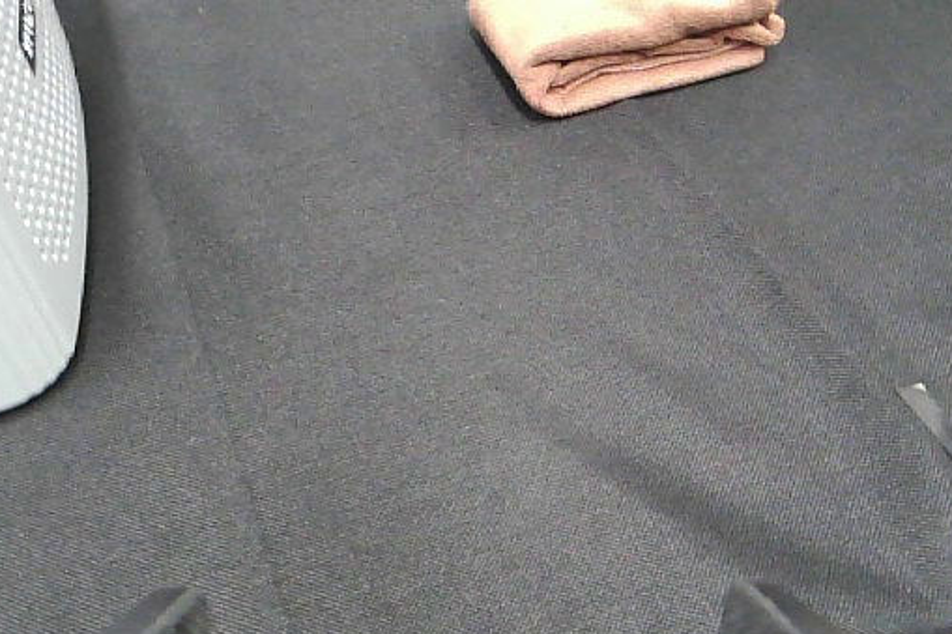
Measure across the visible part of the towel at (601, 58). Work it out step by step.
Real size ≈ 16.8 cm
Endpoints: (496, 58), (764, 58)
Size in pixels = 764 - 496 = 268 px
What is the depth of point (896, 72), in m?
0.562
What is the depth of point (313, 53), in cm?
59.0
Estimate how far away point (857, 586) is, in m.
0.369
